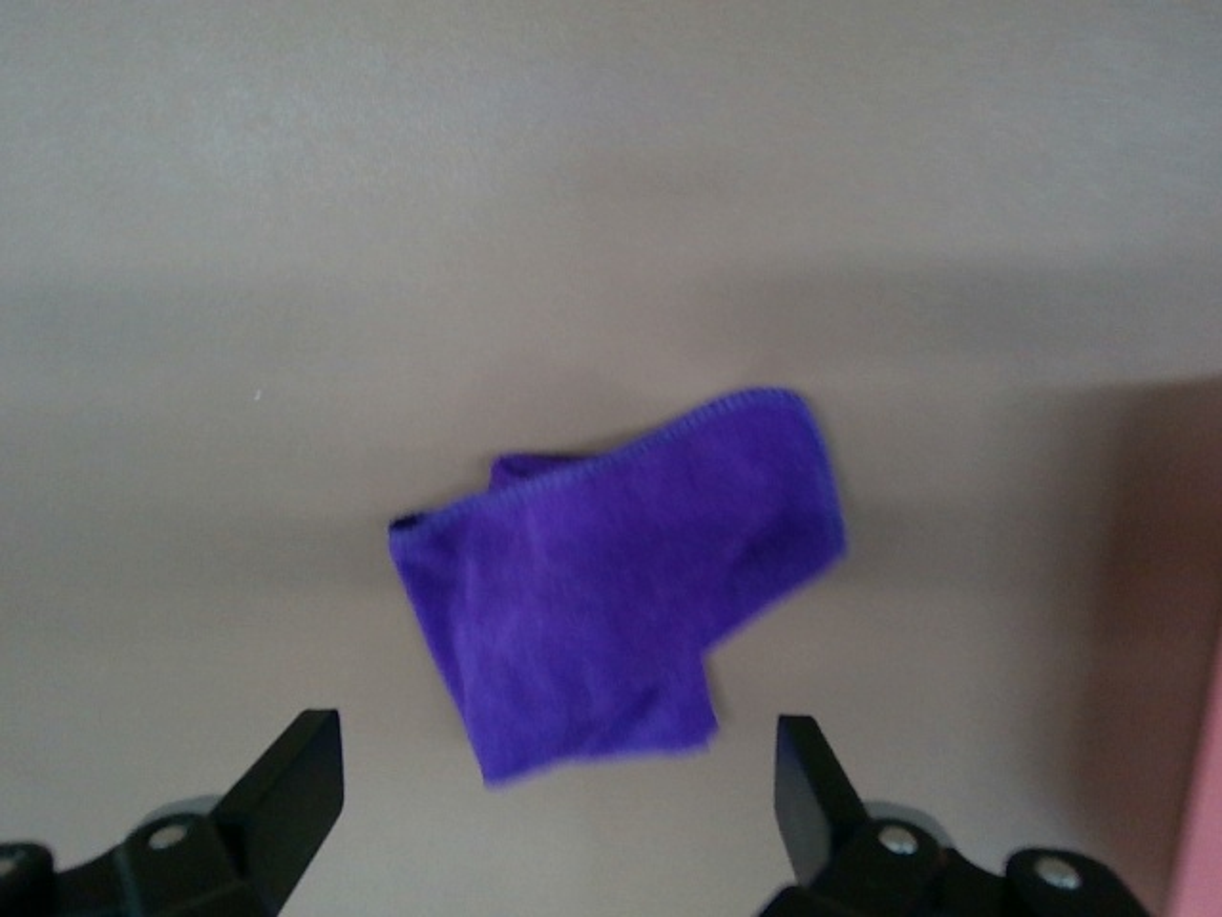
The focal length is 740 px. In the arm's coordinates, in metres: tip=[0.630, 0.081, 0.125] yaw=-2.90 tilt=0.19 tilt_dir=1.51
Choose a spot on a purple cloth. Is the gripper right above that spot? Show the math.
Purple cloth: at (575, 591)
Where the gripper would land: (597, 549)
Gap right in the image ≈ -0.008 m
Gap up in the image ≈ -0.016 m
Image right, in the arm's axes = (cos(yaw), sin(yaw)) = (cos(-2.90), sin(-2.90)) = (-0.971, -0.239)
Image up, in the arm's axes = (-sin(yaw), cos(yaw)) = (0.239, -0.971)
Move = gap right · image right + gap up · image up = -0.008 · (-0.971, -0.239) + (-0.016) · (0.239, -0.971) = (0.004, 0.017) m
Goal = tip + move = (0.630, 0.081) + (0.004, 0.017) = (0.634, 0.098) m
Length of the move = √(0.004² + 0.017²) = 0.017 m
Lined up (within 0.02 m)? 0.017 < 0.02, so yes
